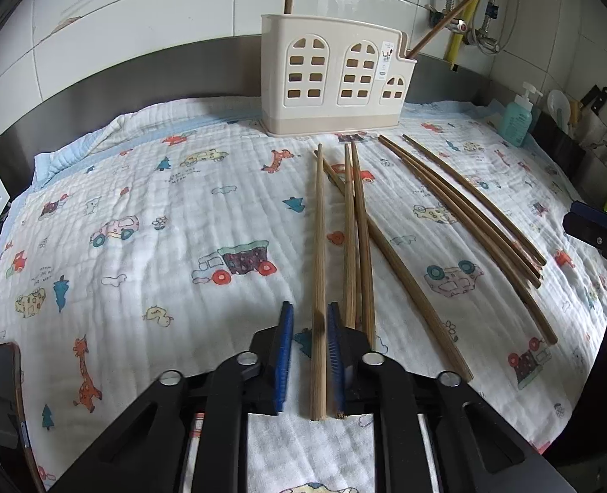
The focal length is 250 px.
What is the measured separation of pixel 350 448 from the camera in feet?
0.303

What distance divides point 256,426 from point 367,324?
0.080 metres

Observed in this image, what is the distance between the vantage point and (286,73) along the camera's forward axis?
21.1 centimetres

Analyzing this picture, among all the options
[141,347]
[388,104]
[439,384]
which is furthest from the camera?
[388,104]

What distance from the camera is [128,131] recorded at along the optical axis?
0.837 feet

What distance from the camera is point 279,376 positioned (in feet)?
0.238

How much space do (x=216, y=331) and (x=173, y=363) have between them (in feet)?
0.104

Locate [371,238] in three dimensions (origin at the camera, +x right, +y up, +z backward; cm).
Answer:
(4.9, 0.6, -18.0)

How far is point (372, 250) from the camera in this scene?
17.2cm

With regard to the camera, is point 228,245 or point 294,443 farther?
point 228,245

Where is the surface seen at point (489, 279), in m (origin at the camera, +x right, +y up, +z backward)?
(0.146, -0.026, -0.160)

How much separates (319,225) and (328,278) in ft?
0.138

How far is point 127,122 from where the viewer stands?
0.250m

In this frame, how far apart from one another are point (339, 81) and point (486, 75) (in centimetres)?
57.4

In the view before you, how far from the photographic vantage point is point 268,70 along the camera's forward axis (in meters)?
0.217

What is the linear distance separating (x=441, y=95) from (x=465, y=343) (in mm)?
543

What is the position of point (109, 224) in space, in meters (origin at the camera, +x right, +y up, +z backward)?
(-0.167, 0.019, -0.171)

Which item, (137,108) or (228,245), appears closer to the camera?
(228,245)

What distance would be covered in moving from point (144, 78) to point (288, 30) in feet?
0.717

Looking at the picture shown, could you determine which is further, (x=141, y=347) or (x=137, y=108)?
(x=137, y=108)

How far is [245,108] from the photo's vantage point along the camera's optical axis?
1.021 feet

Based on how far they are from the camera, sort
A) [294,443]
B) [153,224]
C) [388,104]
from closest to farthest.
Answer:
[294,443]
[153,224]
[388,104]

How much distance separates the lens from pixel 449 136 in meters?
0.330
